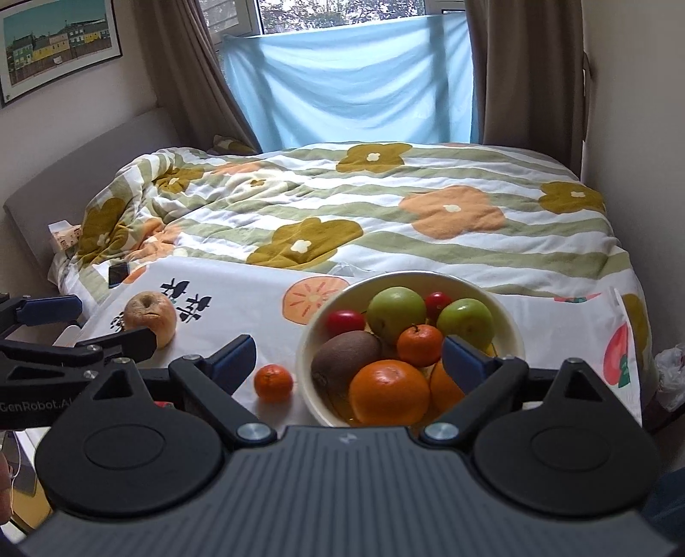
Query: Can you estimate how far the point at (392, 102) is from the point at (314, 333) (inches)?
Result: 57.1 inches
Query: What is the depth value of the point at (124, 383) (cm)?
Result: 7.0 centimetres
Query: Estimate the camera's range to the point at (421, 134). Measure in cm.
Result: 149.6 centimetres
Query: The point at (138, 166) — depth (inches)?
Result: 40.4 inches
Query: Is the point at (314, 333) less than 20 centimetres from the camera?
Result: No
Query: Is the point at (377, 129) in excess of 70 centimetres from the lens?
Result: Yes
